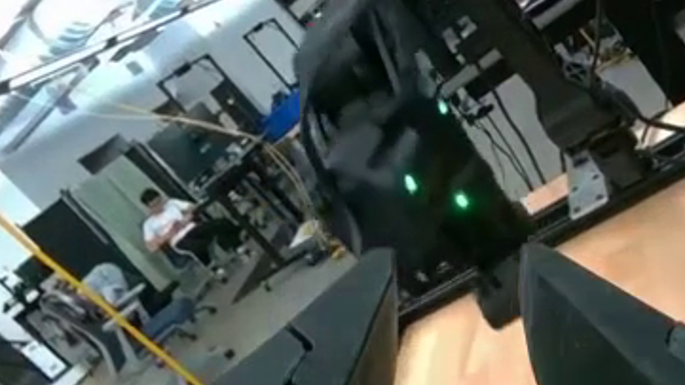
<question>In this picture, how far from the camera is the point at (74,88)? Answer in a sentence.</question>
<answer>It's about 522.5 cm away.</answer>
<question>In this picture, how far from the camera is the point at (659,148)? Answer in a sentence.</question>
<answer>It's about 69.3 cm away.</answer>
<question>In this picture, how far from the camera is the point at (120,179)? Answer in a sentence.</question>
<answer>It's about 513.7 cm away.</answer>
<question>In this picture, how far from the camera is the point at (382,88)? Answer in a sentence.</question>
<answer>It's about 38.2 cm away.</answer>
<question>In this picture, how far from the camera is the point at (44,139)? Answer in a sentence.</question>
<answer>It's about 516.7 cm away.</answer>
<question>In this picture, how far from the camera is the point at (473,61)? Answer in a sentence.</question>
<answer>It's about 118.4 cm away.</answer>
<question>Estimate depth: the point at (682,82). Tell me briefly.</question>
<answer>Estimated at 109.9 cm.</answer>
